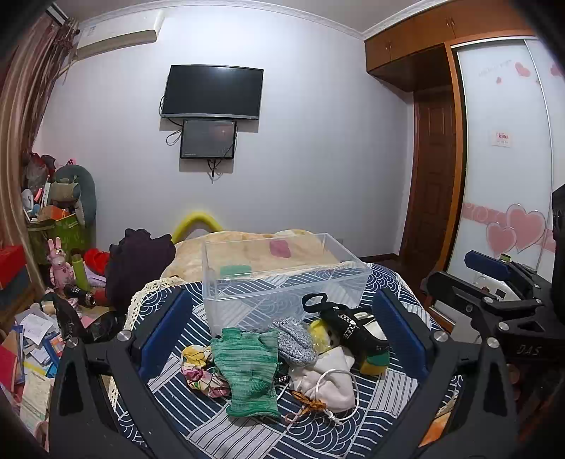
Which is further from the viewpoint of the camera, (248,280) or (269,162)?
(269,162)

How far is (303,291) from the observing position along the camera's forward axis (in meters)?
0.287

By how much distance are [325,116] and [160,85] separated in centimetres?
140.2

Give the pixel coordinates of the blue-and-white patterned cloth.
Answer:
(197, 416)

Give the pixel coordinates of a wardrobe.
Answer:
(501, 158)

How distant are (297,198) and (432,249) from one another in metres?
1.480

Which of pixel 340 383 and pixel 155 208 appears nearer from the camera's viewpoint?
pixel 340 383

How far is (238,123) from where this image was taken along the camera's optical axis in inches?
58.91

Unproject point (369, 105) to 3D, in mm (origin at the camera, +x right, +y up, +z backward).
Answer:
(866, 1223, -1798)

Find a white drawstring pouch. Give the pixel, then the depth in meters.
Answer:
(328, 383), 0.191 meters

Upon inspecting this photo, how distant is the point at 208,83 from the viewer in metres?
1.270

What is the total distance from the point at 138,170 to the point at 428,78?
9.030ft

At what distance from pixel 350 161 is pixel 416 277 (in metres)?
1.431

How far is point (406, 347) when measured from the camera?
2.78 inches

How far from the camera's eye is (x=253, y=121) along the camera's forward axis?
5.008 feet

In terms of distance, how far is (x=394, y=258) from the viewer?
238.1 cm

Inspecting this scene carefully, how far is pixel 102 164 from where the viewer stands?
120.1 centimetres

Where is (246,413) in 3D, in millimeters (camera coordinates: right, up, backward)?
(-38, -191, -161)

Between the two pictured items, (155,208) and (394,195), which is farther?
(394,195)

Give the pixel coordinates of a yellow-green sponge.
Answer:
(374, 364)

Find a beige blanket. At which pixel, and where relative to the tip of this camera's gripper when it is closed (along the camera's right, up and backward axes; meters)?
(246, 247), offset (-0.069, -0.002, -0.277)

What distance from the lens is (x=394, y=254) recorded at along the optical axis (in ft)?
7.853

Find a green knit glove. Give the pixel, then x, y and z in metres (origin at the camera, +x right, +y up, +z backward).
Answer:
(246, 370), at (-0.039, -0.152, -0.194)
